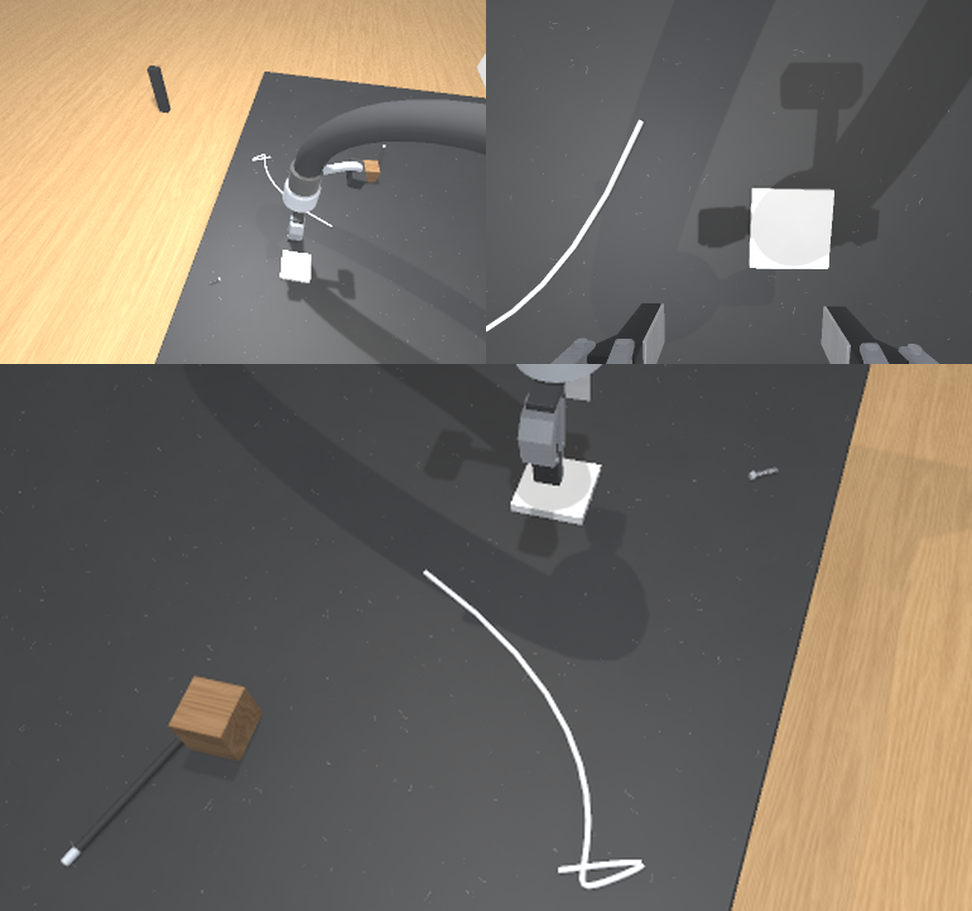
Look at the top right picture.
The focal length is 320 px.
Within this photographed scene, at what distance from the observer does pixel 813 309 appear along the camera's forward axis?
268 mm

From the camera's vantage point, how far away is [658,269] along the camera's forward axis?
10.28 inches

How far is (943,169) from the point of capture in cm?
26.1

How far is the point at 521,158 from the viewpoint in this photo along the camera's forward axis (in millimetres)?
251

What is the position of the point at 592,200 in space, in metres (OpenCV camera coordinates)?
(-0.108, 0.016, 0.255)

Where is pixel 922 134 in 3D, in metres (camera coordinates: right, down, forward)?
(0.154, -0.036, 0.258)

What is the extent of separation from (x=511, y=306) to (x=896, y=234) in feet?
1.077

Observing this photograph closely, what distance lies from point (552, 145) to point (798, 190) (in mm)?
193

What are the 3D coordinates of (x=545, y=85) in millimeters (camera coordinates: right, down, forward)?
(-136, -70, 247)

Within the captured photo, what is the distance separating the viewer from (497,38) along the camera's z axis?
0.243 meters

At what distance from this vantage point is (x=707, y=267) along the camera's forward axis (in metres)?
0.262

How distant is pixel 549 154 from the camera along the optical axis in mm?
251

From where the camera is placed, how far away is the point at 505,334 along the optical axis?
0.860 feet

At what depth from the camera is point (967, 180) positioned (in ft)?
0.860
